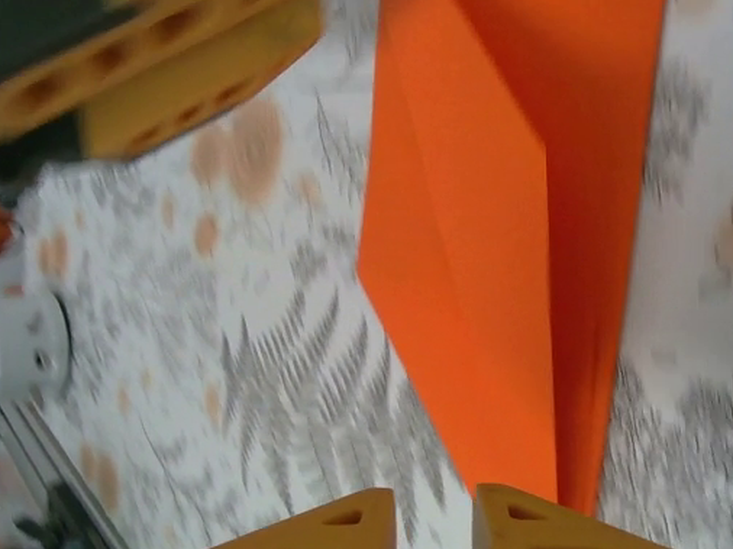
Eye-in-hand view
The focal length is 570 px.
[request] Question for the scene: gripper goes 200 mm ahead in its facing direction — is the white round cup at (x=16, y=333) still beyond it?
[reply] Yes.
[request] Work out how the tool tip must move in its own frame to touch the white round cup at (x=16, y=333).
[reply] Shift 11.6 in to the left, 4.8 in down and 11.1 in forward.
